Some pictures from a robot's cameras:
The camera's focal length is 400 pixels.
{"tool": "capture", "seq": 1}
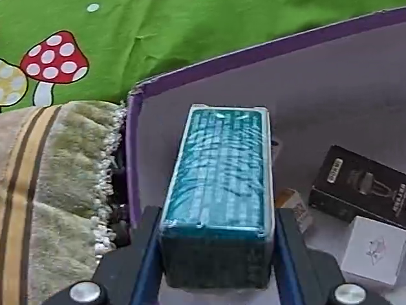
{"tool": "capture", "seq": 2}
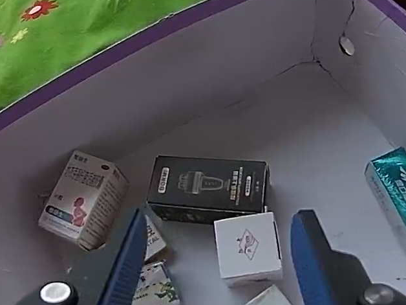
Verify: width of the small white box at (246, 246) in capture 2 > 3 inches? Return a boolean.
false
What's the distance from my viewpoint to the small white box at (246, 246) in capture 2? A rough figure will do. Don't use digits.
ten inches
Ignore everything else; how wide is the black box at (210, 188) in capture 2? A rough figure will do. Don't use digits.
two inches
